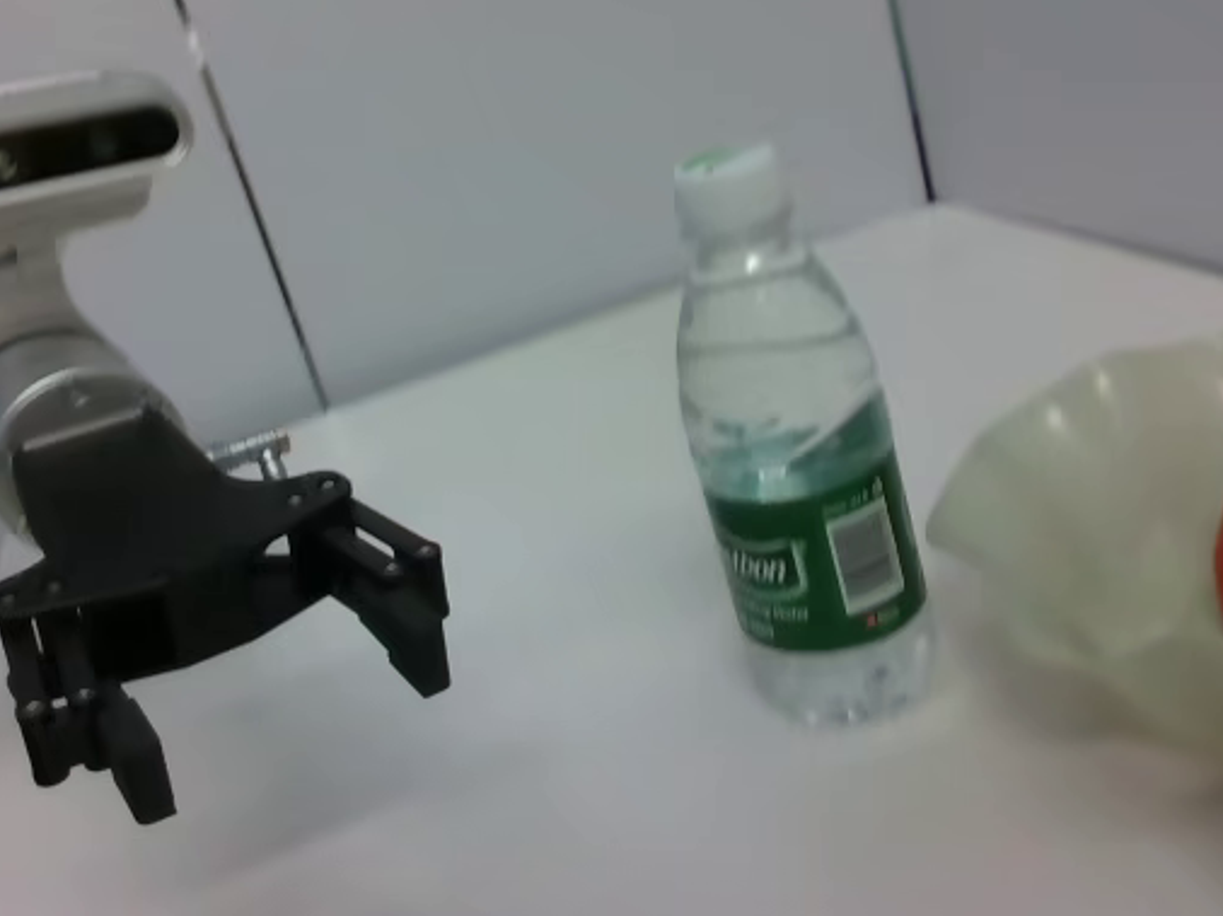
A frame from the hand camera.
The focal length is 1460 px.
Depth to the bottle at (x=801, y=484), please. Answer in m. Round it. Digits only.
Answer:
0.41
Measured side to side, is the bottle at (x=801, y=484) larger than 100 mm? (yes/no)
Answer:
no
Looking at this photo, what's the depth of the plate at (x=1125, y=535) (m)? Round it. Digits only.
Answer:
0.48
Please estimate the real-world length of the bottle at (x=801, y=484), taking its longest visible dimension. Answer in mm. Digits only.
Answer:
179
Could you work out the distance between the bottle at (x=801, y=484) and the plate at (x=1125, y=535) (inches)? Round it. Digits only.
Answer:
5
